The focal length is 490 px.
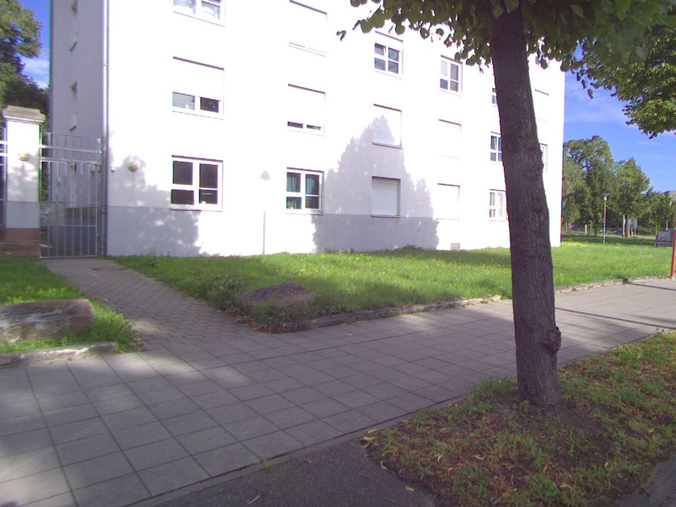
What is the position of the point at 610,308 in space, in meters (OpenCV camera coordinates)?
(4.64, 0.91, 8.04)

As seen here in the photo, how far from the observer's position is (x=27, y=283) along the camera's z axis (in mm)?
7541

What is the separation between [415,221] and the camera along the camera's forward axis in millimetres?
19973

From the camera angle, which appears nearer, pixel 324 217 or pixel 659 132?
pixel 659 132

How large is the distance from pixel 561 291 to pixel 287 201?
9.56m

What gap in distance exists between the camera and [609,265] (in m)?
14.6

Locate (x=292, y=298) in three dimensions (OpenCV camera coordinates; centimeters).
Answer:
(-58, 57, 652)

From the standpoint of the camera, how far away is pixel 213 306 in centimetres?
749

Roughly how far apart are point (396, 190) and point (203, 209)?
8.05m

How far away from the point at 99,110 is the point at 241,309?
9975mm

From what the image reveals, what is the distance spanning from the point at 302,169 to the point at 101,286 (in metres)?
9.05

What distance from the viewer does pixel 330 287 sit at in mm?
8380

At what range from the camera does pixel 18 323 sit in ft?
16.0

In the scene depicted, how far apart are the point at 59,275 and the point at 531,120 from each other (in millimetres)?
8977

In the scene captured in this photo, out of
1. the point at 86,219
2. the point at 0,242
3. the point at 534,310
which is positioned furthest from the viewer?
the point at 86,219

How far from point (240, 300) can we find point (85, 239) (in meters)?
10.8

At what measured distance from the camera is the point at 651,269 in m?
13.2

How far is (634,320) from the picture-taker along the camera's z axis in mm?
7140

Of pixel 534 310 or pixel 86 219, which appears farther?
pixel 86 219

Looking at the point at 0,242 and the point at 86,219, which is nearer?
the point at 0,242

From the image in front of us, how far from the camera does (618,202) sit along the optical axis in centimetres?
5520

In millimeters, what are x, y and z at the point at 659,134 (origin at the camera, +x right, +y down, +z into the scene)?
(6971, -2482, 10012)

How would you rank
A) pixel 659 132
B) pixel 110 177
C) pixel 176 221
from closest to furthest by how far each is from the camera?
pixel 659 132 < pixel 110 177 < pixel 176 221
